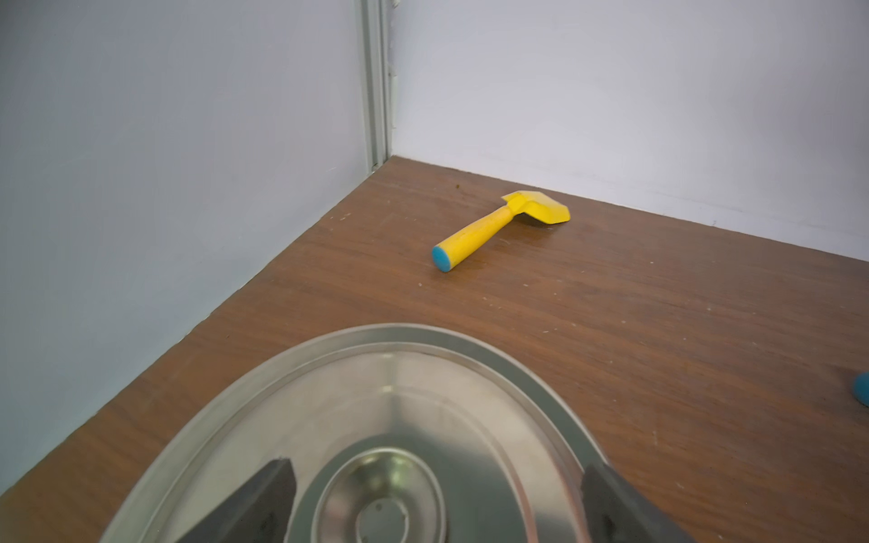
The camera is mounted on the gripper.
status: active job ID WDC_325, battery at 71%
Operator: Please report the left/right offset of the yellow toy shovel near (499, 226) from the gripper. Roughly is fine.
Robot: right 8 cm
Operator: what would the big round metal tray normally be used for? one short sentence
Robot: It's normally used for holding or serving food and dishes.
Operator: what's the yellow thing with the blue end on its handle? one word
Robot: Shovel
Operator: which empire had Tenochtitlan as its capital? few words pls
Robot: The Aztec Empire
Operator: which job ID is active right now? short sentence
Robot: The active job ID is WDC_325.
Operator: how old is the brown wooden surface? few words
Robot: Can't tell from the photo.
